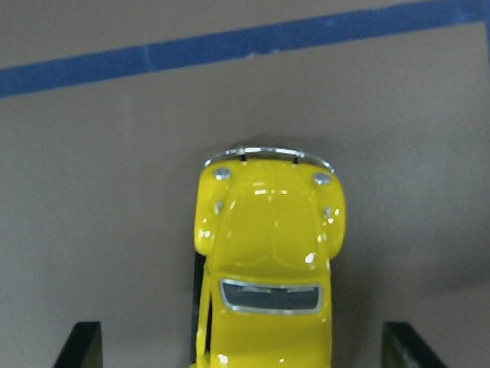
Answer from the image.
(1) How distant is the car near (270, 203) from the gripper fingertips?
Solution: 4.4 centimeters away.
